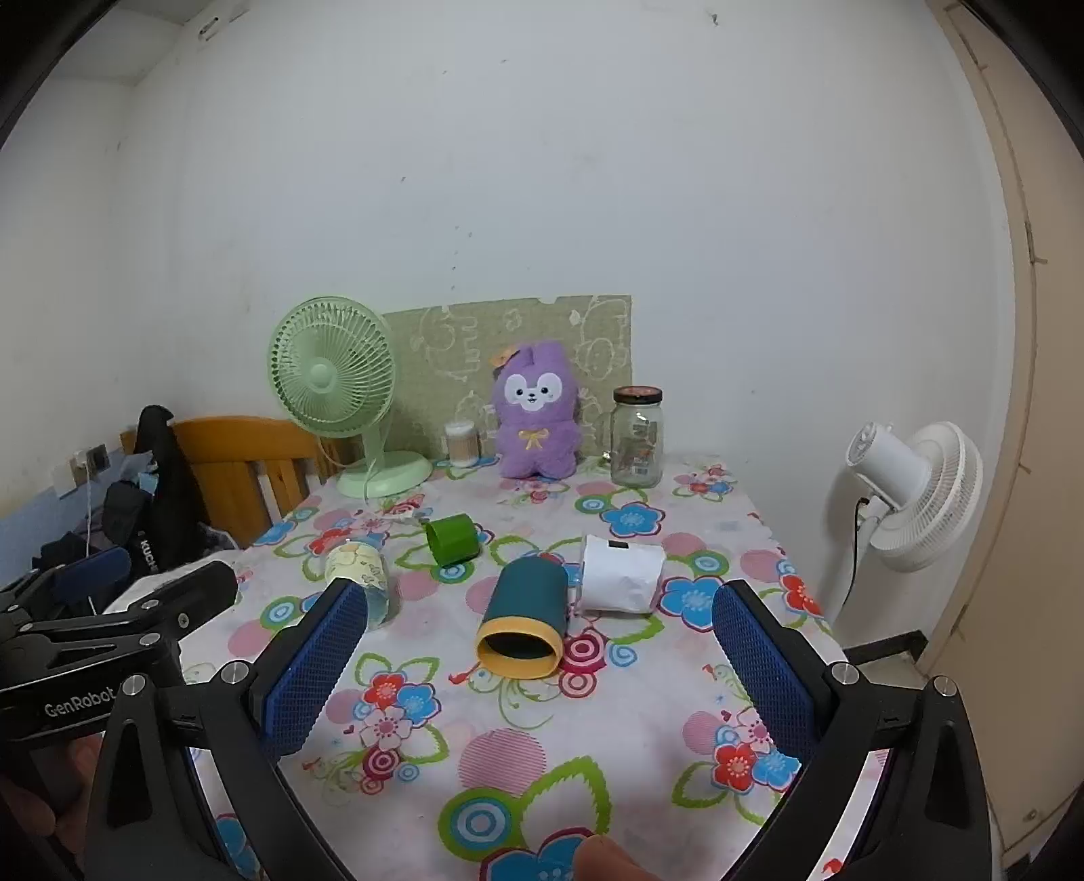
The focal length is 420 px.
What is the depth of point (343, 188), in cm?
60.9
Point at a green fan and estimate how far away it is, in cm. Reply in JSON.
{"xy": [329, 356], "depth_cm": 52.1}
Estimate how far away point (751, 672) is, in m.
0.08
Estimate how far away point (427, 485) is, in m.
0.67
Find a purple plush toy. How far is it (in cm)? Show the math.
Position in the image: (536, 390)
Endpoints: (531, 343), (541, 474)
Apparent size = sqrt((541 - 531)^2 + (474 - 343)^2) = 131 px
True size ≈ 21.9 cm
Distance = focal length * true size / apparent size = 420 * 21.9 / 131 = 70.2 cm
